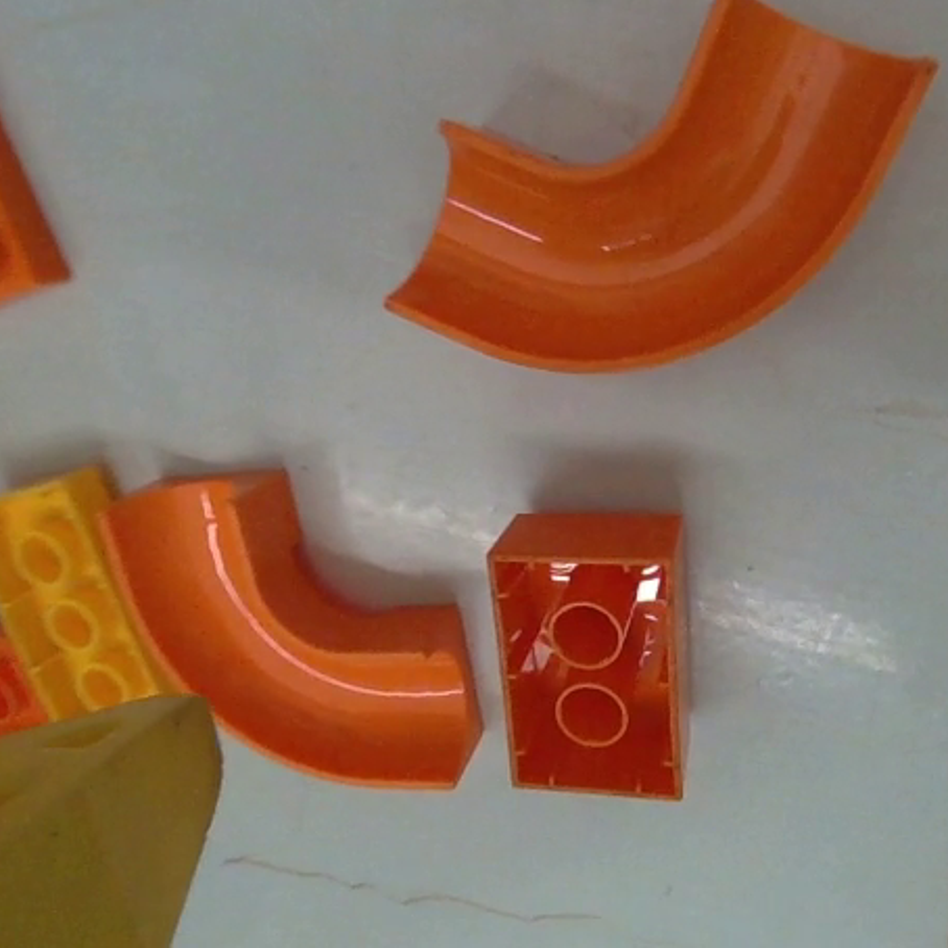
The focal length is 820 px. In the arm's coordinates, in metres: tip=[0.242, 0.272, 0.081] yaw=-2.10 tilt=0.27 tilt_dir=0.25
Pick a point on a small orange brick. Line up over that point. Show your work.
Small orange brick: pixel (587, 654)
Going straight down, the gripper lands at: (640, 576)
Error right in the image ~ -0.009 m
Error up in the image ~ -0.016 m
Image right, in the arm's axes = (cos(yaw), sin(yaw)) = (cos(-2.10), sin(-2.10)) = (-0.505, -0.863)
Image up, in the arm's axes = (-sin(yaw), cos(yaw)) = (0.863, -0.505)
Move = error right * image right + error up * image up = -0.009 * (-0.505, -0.863) + (-0.016) * (0.863, -0.505) = (-0.009, 0.016) m
Goal = tip + move = (0.242, 0.272) + (-0.009, 0.016) = (0.233, 0.288) m
Length of the move = sqrt((-0.009)**2 + 0.016**2) = 0.018 m
Lined up before the move (within 0.02 m)? 0.018 < 0.02, so yes
